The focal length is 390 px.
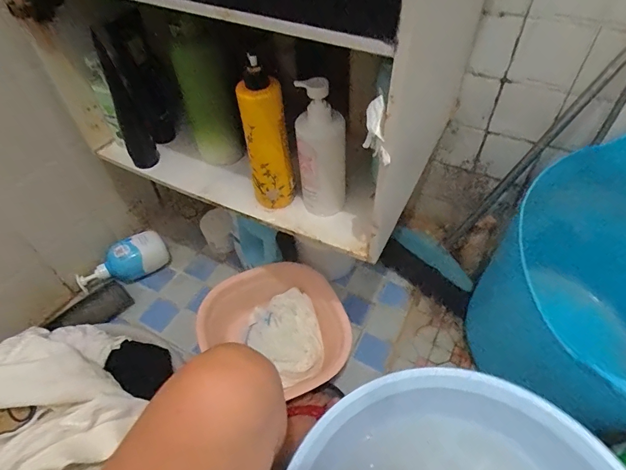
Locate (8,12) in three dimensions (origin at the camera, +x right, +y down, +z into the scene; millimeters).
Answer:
(-395, -288, 511)

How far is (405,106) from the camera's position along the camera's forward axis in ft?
1.28

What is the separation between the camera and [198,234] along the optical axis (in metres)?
1.01

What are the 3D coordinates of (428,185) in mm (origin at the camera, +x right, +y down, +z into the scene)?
(293, -127, 1003)

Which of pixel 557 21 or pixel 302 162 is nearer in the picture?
pixel 302 162

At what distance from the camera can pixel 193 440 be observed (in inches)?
12.90

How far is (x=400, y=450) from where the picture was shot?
20.65 inches

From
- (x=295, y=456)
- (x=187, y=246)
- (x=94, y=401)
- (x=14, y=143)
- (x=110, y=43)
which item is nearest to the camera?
(x=295, y=456)

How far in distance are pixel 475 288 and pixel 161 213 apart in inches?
30.12

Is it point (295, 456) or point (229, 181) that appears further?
point (229, 181)

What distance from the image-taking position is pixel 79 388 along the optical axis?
516 mm

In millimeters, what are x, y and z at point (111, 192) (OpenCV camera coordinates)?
(-452, -94, 885)

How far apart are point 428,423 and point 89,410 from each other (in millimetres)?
444

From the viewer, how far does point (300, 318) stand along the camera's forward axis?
32.22 inches

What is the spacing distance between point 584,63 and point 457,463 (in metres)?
0.66

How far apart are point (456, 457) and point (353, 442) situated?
14.0 centimetres

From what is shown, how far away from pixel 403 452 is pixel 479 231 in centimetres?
48.8

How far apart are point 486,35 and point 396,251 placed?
0.51 m

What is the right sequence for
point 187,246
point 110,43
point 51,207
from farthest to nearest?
point 187,246, point 51,207, point 110,43

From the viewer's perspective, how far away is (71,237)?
0.92 metres

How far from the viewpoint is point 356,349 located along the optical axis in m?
0.85

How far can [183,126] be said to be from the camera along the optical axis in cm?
71.6

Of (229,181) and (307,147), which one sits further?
(229,181)
